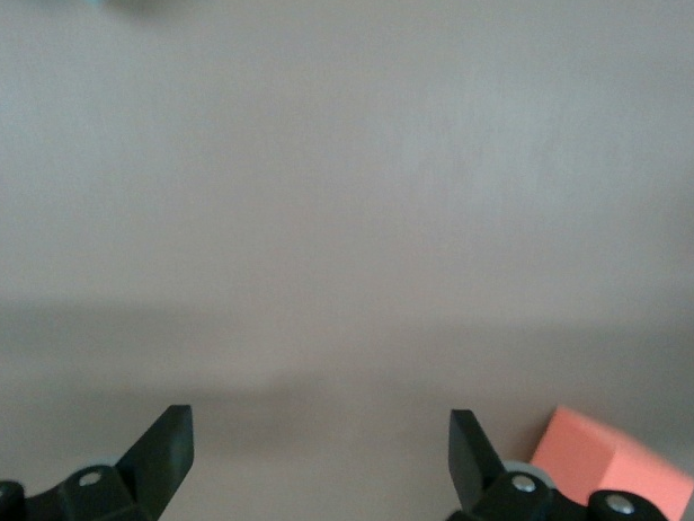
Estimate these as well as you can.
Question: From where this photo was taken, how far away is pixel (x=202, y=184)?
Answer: 26.4cm

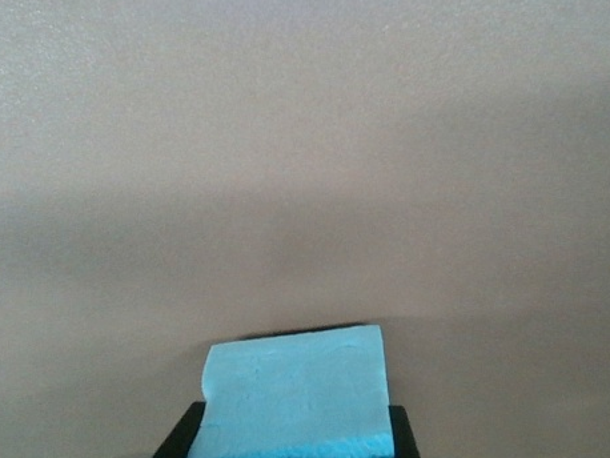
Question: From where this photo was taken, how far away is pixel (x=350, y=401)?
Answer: 13.6cm

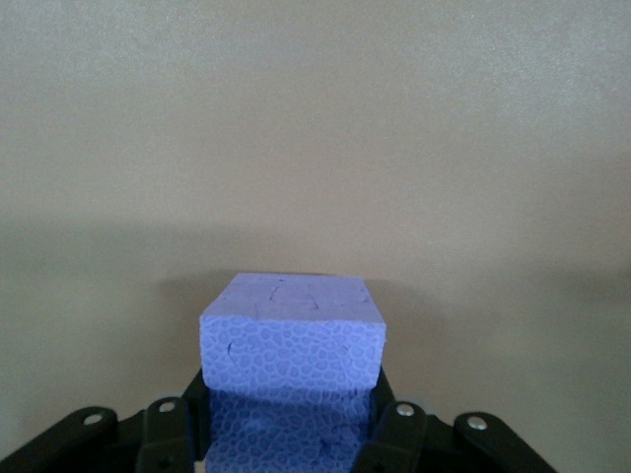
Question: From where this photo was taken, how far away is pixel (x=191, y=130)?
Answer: 19.7cm

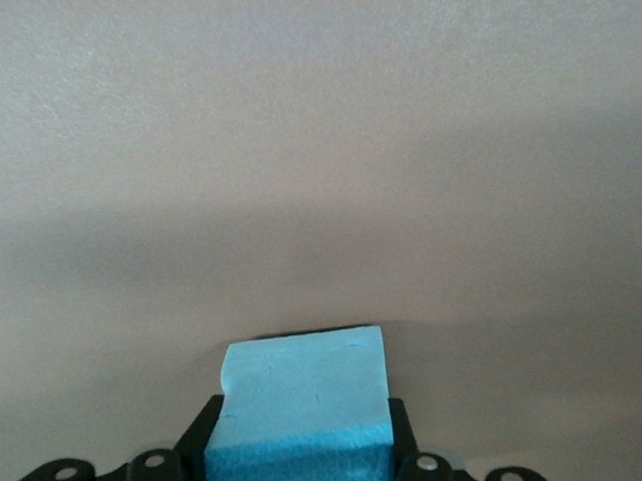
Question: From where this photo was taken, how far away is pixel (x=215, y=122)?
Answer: 16.0cm

